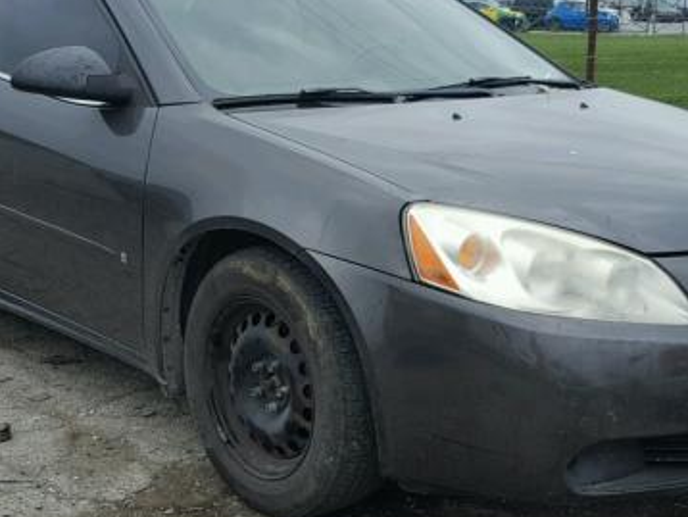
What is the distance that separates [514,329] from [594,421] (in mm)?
260

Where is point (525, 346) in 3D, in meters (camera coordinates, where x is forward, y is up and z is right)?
(2.66, -0.19, 0.38)

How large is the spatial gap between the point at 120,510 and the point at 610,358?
54.2 inches

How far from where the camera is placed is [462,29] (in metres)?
4.38

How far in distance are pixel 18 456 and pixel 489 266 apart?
164 centimetres

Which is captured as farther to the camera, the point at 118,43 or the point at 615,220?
the point at 118,43

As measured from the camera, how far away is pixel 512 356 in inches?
105

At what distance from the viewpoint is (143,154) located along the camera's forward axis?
342cm

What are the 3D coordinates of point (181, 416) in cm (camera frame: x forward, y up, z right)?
(398, -50, -52)

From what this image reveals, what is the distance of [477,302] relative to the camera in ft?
8.87

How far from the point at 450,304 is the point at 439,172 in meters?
0.38

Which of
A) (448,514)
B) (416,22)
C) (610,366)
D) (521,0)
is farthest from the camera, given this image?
(521,0)

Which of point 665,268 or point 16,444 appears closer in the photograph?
point 665,268

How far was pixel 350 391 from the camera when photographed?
289 centimetres

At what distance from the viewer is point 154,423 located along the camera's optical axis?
3912 millimetres

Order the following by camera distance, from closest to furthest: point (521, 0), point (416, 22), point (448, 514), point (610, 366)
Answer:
point (610, 366), point (448, 514), point (416, 22), point (521, 0)

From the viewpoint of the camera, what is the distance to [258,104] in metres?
3.44

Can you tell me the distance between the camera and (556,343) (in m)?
2.64

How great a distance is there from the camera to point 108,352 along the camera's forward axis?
3.75 m

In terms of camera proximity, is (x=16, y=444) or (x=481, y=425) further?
(x=16, y=444)

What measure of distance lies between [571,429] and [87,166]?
5.39 ft

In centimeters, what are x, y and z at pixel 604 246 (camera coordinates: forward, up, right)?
(274, 3, 57)

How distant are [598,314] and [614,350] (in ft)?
0.28
